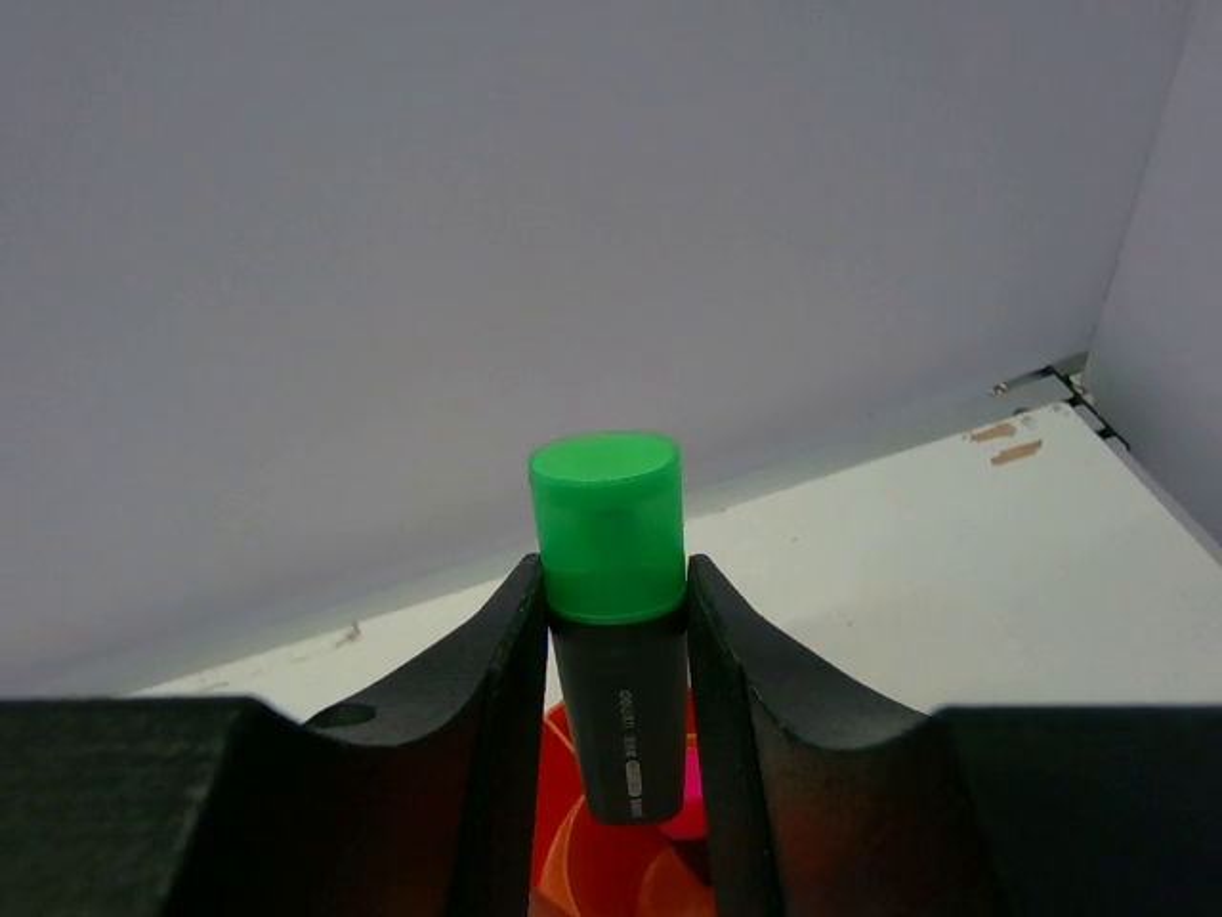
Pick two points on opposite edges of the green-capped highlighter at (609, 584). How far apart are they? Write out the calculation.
Actual span: about 7.9 cm
Endpoints: (604, 432), (619, 822)
Span in pixels = sqrt((619 - 604)^2 + (822 - 432)^2) = 390 px
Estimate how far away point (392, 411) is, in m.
0.39
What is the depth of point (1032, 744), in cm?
3.3
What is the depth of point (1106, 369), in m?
0.46
